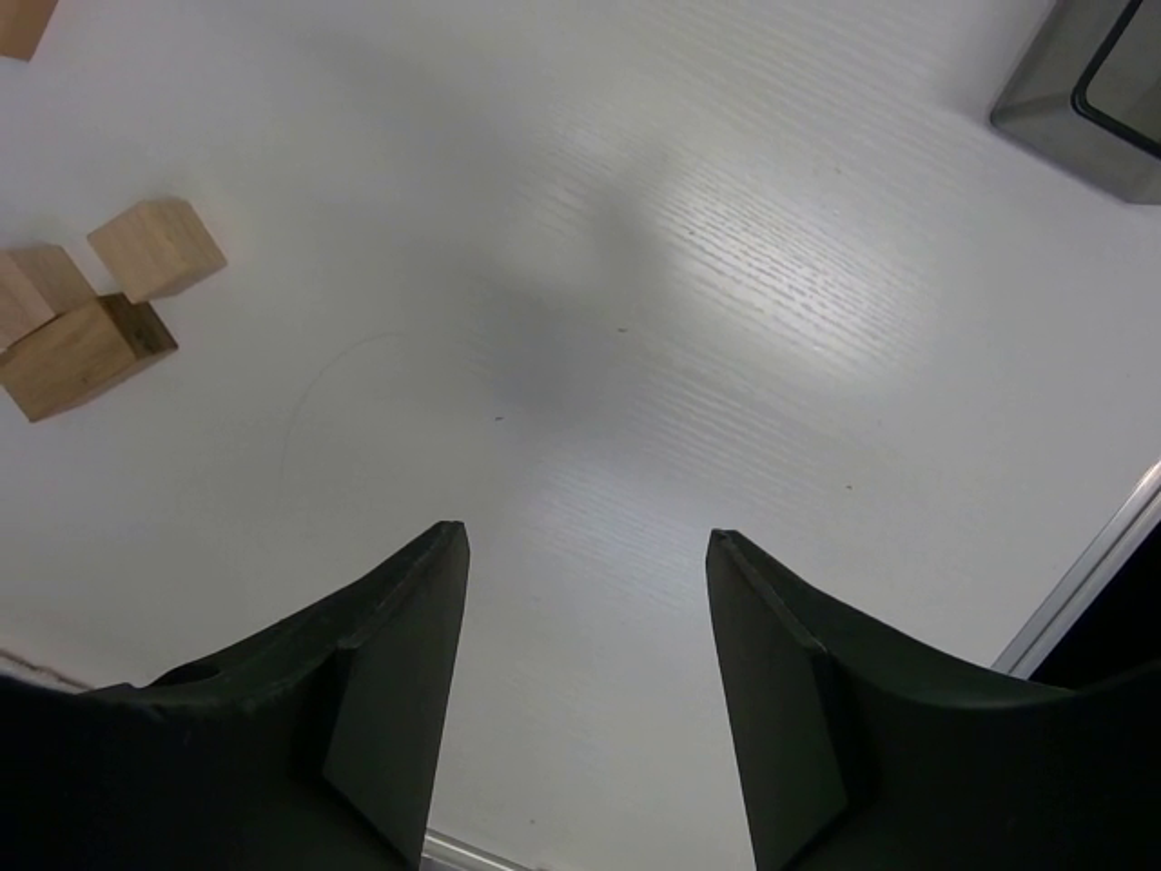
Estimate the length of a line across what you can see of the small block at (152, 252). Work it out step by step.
True size ≈ 4.0 cm
Edge pixels: (114, 277), (201, 221)
Size in the image = √((201 - 114)² + (277 - 221)²) = 103 px
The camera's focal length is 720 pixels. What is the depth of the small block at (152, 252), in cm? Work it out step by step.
Distance from the camera = focal length × true size / size in the image = 720 × 4.0 / 103 = 28.0 cm
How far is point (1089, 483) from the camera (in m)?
0.320
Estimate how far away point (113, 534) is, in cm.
34.7
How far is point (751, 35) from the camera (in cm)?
26.8
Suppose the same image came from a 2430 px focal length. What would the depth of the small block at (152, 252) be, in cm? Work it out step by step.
Distance from the camera = focal length × true size / size in the image = 2430 × 4.0 / 103 = 94.4 cm
